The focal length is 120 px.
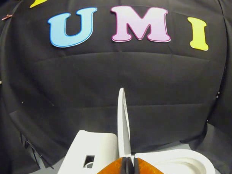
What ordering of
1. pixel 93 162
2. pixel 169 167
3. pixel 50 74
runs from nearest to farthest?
pixel 93 162 < pixel 169 167 < pixel 50 74

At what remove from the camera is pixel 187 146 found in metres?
1.131

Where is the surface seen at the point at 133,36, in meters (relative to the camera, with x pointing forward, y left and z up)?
(0.712, -0.097, 0.374)

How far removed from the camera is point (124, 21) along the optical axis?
68.3 centimetres

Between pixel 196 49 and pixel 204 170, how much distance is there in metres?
0.900

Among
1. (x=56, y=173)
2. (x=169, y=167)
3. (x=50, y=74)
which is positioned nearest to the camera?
(x=169, y=167)

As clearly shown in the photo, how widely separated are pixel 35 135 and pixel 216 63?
6.019 feet

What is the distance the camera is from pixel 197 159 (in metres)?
0.444

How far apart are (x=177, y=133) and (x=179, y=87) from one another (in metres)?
0.554

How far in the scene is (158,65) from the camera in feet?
2.506

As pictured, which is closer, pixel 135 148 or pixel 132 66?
pixel 132 66

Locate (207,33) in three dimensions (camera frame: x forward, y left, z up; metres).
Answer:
(0.651, -0.665, 0.529)

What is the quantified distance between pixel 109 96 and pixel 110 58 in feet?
0.965

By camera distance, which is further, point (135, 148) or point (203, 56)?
point (135, 148)

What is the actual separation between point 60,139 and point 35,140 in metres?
0.311

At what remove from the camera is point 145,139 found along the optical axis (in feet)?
3.208

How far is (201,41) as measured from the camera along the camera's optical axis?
68.2 centimetres

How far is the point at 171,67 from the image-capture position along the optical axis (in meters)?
0.762

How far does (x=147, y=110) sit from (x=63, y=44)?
0.820m

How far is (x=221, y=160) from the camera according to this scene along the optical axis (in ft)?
2.084

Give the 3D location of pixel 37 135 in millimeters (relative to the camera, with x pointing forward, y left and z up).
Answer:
(959, 827, -506)

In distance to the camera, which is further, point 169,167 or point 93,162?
point 169,167

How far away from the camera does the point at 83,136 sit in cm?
53.6
